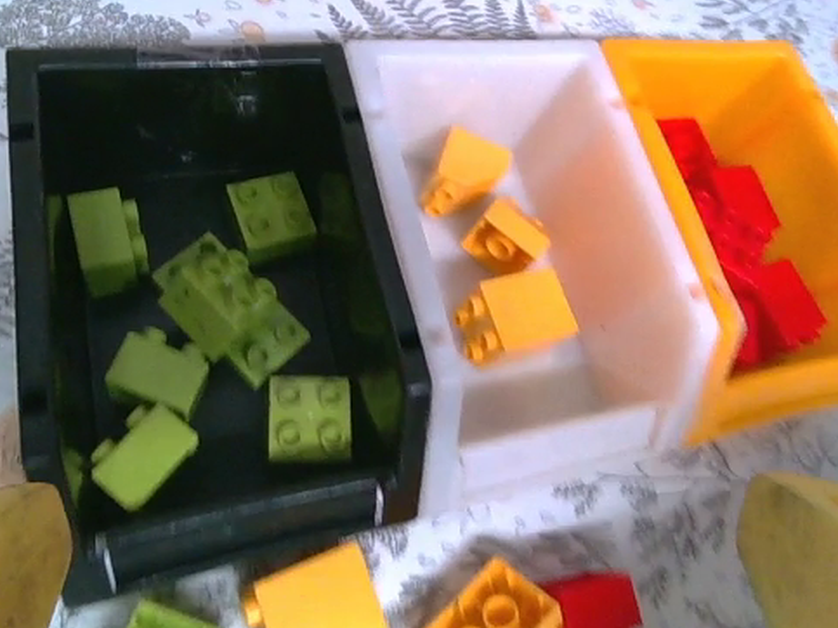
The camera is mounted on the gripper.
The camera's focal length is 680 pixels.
Which way would a fan aimed from the orange lego at column 500, row 627 at the green brick at column 153, row 373 push the air, right or left as seen by the camera?
Left
After a quarter turn clockwise of the image, which of the orange lego at column 500, row 627 or the green brick at column 153, row 373 lies closer to the right edge?
The green brick
Which has fewer pixel columns between it and the image's right edge: the orange lego at column 500, row 627 or the green lego at column 307, row 408?
The orange lego
If you rotated the image a half turn, which side of the green lego at column 307, row 408 would the green brick at column 153, row 373 be on, right or left?
Right
